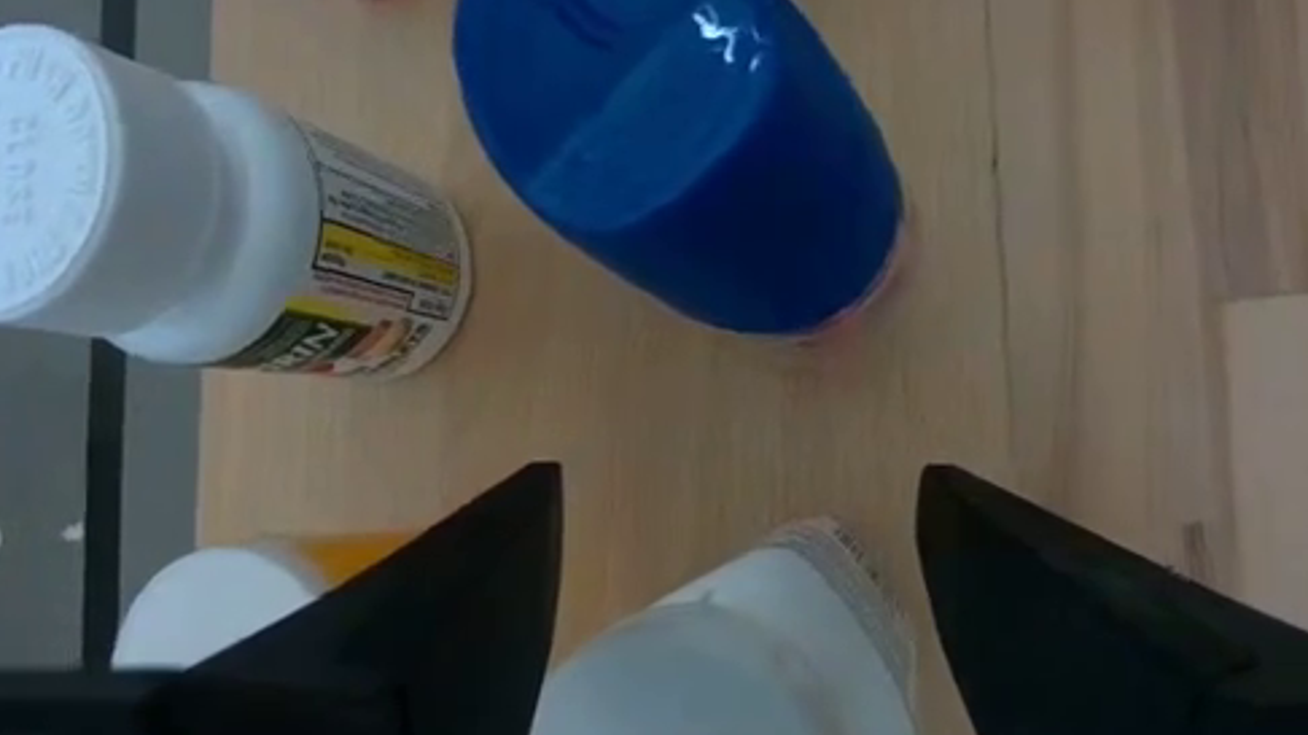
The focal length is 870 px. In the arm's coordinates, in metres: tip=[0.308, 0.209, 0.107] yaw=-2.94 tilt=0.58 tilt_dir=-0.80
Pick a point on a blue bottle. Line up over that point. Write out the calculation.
Blue bottle: at (679, 122)
Spot straight below the gripper: (850, 496)
Error right in the image ≈ -0.003 m
Error up in the image ≈ 0.042 m
Image right, in the arm's axes = (cos(yaw), sin(yaw)) = (cos(-2.94), sin(-2.94)) = (-0.980, -0.200)
Image up, in the arm's axes = (-sin(yaw), cos(yaw)) = (0.200, -0.980)
Move = error right * image right + error up * image up = -0.003 * (-0.980, -0.200) + 0.042 * (0.200, -0.980) = (0.011, -0.041) m
Goal = tip + move = (0.308, 0.209) + (0.011, -0.041) = (0.319, 0.168) m
Distance to move = sqrt(0.011^2 + (-0.041)^2) = 0.042 m
Already lined up (within 0.02 m)? 0.042 >= 0.02, so no
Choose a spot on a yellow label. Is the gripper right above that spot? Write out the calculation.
Yellow label: at (383, 262)
Spot straight below the gripper: (850, 496)
Error right in the image ≈ -0.085 m
Error up in the image ≈ 0.046 m
Image right, in the arm's axes = (cos(yaw), sin(yaw)) = (cos(-2.94), sin(-2.94)) = (-0.980, -0.200)
Image up, in the arm's axes = (-sin(yaw), cos(yaw)) = (0.200, -0.980)
Move = error right * image right + error up * image up = -0.085 * (-0.980, -0.200) + 0.046 * (0.200, -0.980) = (0.092, -0.028) m
Goal = tip + move = (0.308, 0.209) + (0.092, -0.028) = (0.400, 0.181) m
Distance to move = sqrt(0.092^2 + (-0.028)^2) = 0.096 m
Lined up (within 0.02 m)? 0.096 >= 0.02, so no
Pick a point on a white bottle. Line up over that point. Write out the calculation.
White bottle: at (741, 690)
Spot straight below the gripper: (850, 496)
Error right in the image ≈ 0.000 m
Error up in the image ≈ -0.020 m
Image right, in the arm's axes = (cos(yaw), sin(yaw)) = (cos(-2.94), sin(-2.94)) = (-0.980, -0.200)
Image up, in the arm's axes = (-sin(yaw), cos(yaw)) = (0.200, -0.980)
Move = error right * image right + error up * image up = 0.000 * (-0.980, -0.200) + (-0.020) * (0.200, -0.980) = (-0.004, 0.020) m
Goal = tip + move = (0.308, 0.209) + (-0.004, 0.020) = (0.304, 0.229) m
Distance to move = sqrt((-0.004)^2 + 0.020^2) = 0.02040 m
Already lined up (within 0.02 m)? 0.02040 >= 0.02, so no
